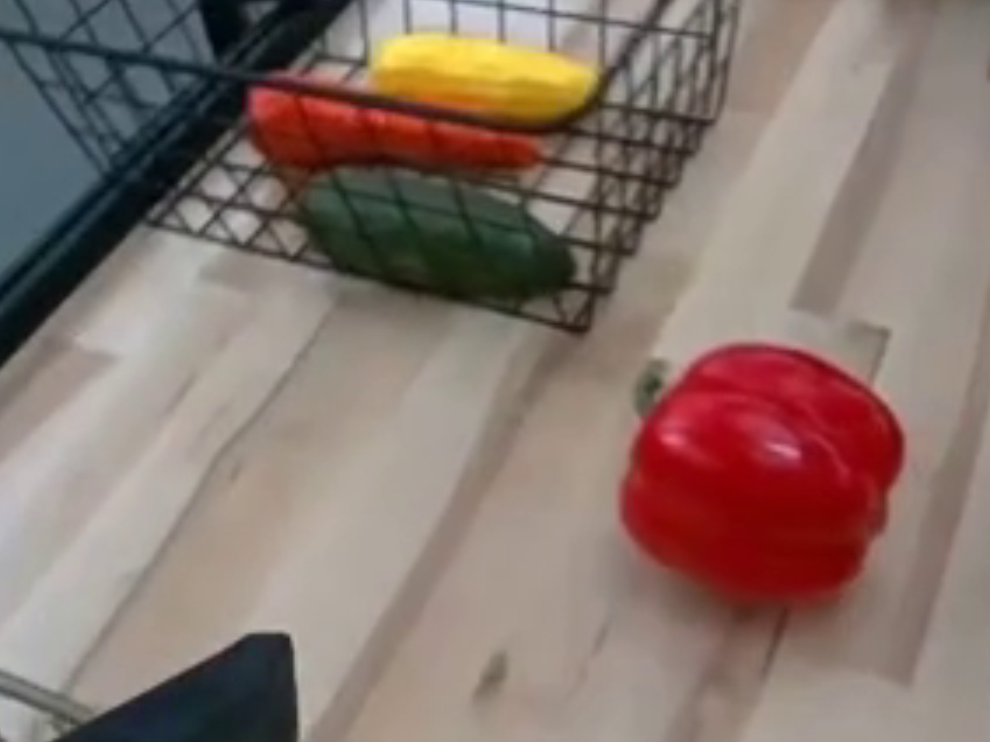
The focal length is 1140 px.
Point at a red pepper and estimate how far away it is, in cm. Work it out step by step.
Position in the image: (771, 449)
Endpoints: (648, 411), (877, 532)
Size in pixels = sqrt((877 - 648)^2 + (532 - 411)^2) = 259 px
Physical size ≈ 8.0 cm
Distance from the camera = focal length * physical size / size in pixels = 1140 * 8.0 / 259 = 35.2 cm
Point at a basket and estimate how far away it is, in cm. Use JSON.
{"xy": [243, 15], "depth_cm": 64.0}
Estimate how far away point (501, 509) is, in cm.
42.3
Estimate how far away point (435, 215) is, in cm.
48.3
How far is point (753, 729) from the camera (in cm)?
35.7
